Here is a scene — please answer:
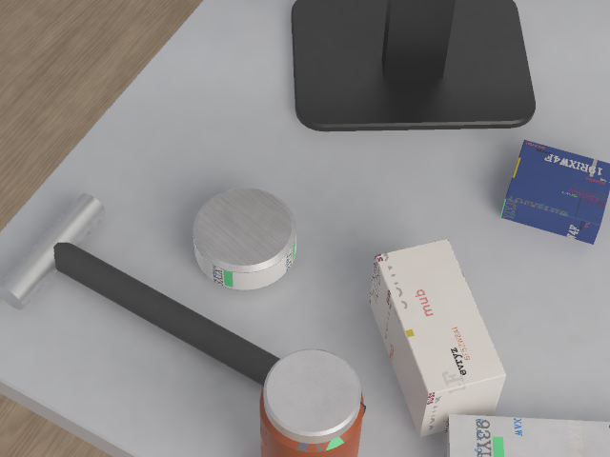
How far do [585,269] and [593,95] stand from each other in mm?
196

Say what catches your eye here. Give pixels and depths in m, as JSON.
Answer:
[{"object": "box", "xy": [435, 335], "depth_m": 0.902}, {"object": "hammer", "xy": [125, 291], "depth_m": 0.975}]

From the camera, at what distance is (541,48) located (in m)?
1.17

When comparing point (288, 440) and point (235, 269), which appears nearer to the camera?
point (288, 440)

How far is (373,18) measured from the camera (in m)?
1.17

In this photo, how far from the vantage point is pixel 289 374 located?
0.81 meters

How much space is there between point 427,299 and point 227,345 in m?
0.16

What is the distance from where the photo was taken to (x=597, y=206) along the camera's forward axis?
3.365ft

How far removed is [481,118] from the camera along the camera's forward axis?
1103 mm

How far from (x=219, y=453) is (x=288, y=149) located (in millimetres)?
298

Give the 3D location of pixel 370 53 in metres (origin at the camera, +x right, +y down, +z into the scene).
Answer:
(0.061, -0.164, 1.146)

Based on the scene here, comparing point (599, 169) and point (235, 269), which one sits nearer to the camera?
point (235, 269)

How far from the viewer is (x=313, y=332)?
38.76 inches

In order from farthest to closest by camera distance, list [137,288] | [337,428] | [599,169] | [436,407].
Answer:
[599,169], [137,288], [436,407], [337,428]

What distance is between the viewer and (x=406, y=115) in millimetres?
1104

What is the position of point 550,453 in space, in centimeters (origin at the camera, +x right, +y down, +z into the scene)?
(17.9, 16.4, 89.1)

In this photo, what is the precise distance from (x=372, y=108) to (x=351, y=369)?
1.193 ft

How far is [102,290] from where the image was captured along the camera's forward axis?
983 millimetres
